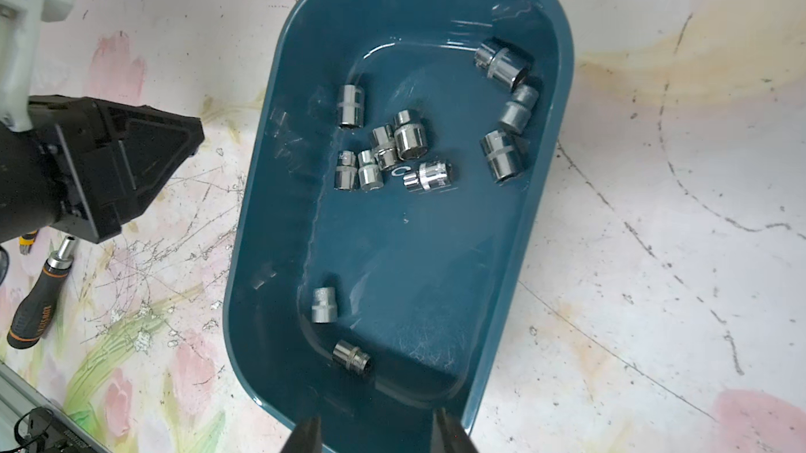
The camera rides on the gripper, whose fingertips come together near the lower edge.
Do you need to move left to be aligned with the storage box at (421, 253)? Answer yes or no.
no

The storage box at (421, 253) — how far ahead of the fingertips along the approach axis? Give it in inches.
6.3

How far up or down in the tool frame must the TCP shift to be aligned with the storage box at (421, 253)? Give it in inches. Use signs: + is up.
-1.8

